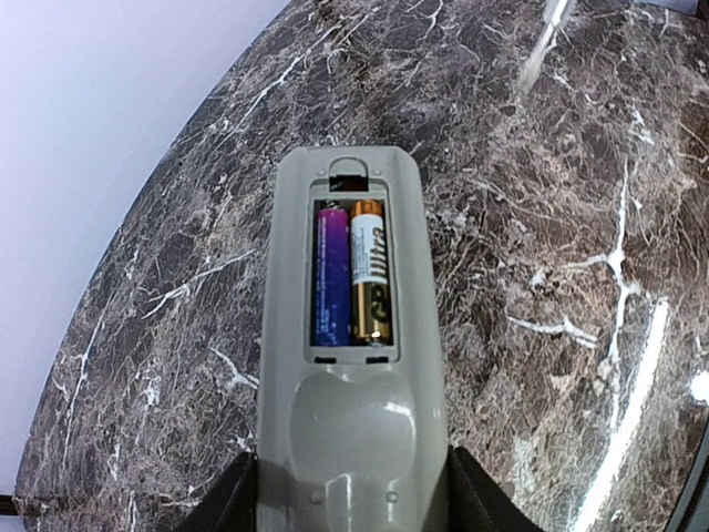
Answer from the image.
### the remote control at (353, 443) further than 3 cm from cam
yes

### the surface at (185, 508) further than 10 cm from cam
yes

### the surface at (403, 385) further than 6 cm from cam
yes

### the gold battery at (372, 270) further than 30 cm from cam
no

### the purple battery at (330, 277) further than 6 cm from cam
yes

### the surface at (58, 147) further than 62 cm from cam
no

